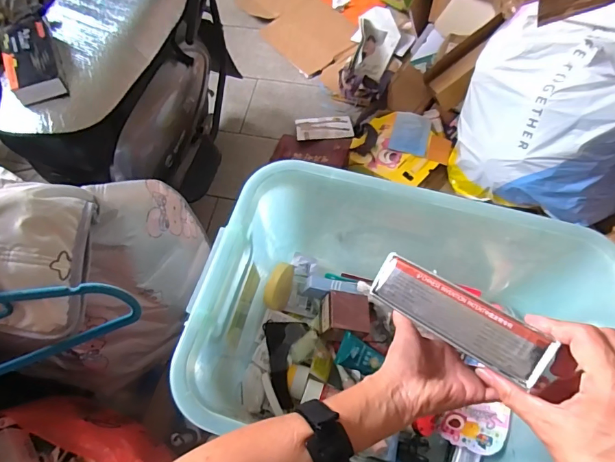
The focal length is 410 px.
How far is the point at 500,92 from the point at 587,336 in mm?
1037

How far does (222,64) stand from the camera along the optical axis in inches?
49.24

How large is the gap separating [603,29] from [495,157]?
0.345 metres

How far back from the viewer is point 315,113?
5.470 feet

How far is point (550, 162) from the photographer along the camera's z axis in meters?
1.113

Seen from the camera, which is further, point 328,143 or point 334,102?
point 334,102

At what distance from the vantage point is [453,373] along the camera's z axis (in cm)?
40.3

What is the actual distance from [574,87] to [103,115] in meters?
1.074

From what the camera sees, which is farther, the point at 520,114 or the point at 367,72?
the point at 367,72

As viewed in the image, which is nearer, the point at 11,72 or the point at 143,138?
the point at 11,72

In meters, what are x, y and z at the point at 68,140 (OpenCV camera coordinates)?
(-0.495, -0.184, 0.830)

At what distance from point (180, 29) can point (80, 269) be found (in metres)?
0.754

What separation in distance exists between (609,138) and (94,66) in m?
1.173

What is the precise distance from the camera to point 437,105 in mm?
1498

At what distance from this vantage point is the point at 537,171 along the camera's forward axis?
113.7cm

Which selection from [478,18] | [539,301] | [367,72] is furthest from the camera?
[367,72]

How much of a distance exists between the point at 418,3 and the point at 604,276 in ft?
4.603

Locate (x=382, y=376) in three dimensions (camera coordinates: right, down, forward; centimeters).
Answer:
(6.9, 13.8, 38.2)

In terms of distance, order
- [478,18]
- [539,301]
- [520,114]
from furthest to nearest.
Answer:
1. [478,18]
2. [520,114]
3. [539,301]

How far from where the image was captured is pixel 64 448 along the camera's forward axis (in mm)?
650

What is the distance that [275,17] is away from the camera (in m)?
1.852

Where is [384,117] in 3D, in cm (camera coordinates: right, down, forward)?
(27.4, -40.5, 155.9)

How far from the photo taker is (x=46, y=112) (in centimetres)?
79.2
